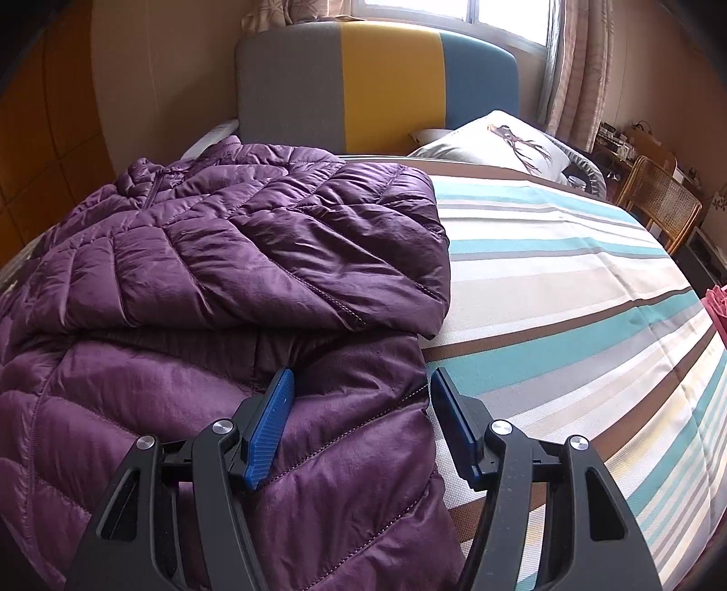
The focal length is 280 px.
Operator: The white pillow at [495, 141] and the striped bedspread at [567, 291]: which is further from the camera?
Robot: the white pillow
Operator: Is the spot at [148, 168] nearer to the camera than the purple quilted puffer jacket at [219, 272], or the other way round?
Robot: the purple quilted puffer jacket at [219, 272]
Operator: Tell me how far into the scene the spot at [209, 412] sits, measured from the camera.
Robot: 92 mm
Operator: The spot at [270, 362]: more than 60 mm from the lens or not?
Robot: yes
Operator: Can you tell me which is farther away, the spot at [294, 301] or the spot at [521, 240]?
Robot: the spot at [521, 240]
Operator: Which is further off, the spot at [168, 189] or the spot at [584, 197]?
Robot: the spot at [584, 197]
